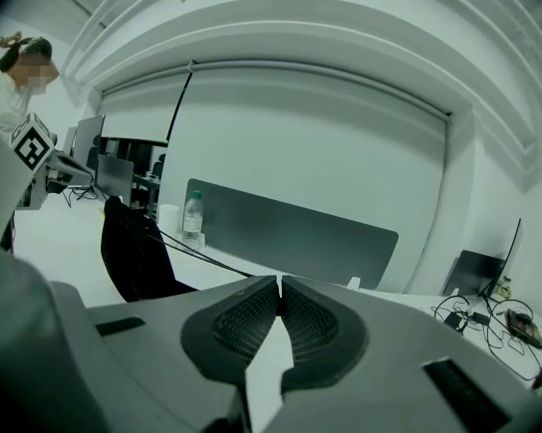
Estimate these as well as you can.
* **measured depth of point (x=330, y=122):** 25 inches.
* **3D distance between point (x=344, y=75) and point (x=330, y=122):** 12 inches.
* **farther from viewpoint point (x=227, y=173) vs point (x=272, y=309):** Point (x=227, y=173).
